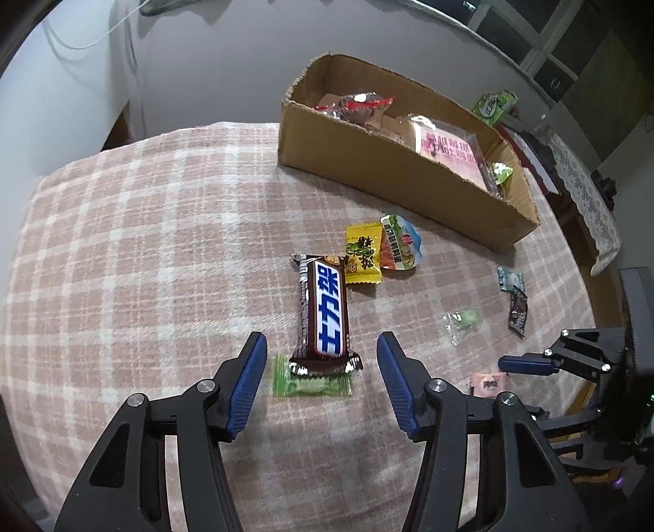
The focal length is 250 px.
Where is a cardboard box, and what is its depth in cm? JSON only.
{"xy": [328, 146], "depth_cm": 17.1}
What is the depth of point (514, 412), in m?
0.06
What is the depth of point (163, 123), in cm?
50.5
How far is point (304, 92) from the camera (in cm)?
19.1
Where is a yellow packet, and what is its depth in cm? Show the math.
Position in the image: (364, 239)
Opposite edges: (347, 253), (379, 253)
Span in pixels = 379 - 347 = 32 px
Physical span ≈ 2.3 cm
Depth = focal length * physical span / span in pixels = 250 * 2.3 / 32 = 18.0 cm
